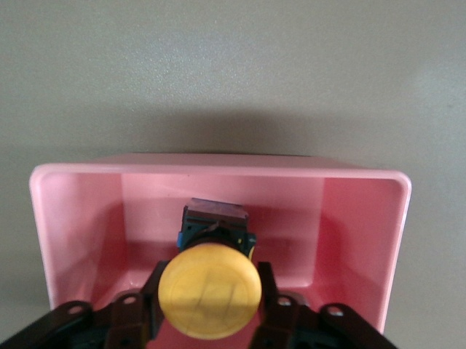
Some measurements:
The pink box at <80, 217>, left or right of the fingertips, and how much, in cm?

Left 6.0 centimetres.

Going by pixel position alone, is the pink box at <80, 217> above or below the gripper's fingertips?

Above.

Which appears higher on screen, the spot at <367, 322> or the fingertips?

The fingertips.

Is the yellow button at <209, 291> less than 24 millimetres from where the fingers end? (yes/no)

No.

